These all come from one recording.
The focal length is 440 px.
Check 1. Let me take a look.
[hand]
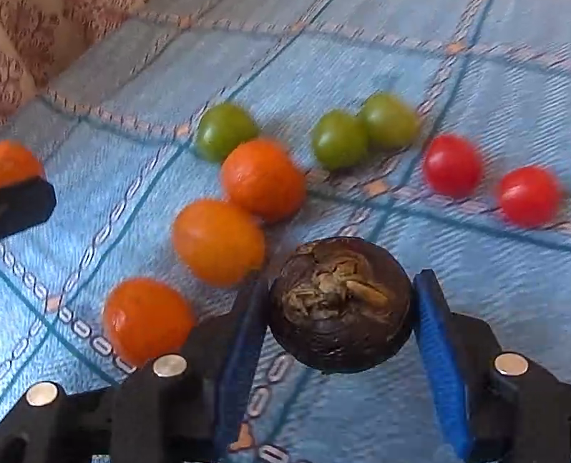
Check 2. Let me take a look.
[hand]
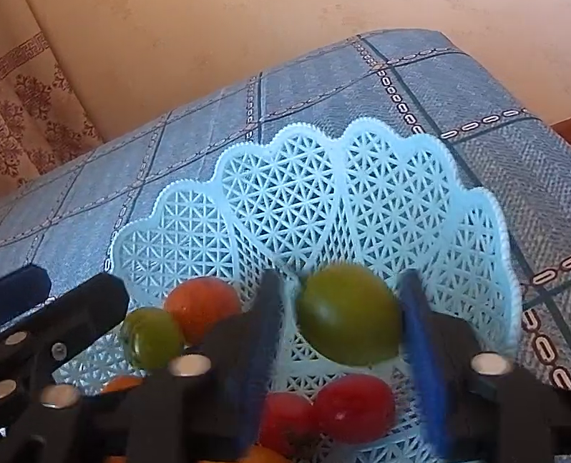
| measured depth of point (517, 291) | 104 mm |
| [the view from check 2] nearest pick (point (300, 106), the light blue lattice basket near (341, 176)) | The light blue lattice basket near (341, 176) |
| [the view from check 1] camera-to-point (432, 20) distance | 282 mm |
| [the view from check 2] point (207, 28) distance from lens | 1005 mm |
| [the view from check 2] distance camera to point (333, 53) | 456 mm |
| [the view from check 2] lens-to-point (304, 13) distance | 979 mm |
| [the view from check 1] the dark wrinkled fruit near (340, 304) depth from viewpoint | 107 mm |
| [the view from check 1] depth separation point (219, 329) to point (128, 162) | 174 mm |
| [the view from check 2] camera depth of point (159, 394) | 74 mm |
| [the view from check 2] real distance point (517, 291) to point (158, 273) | 196 mm |
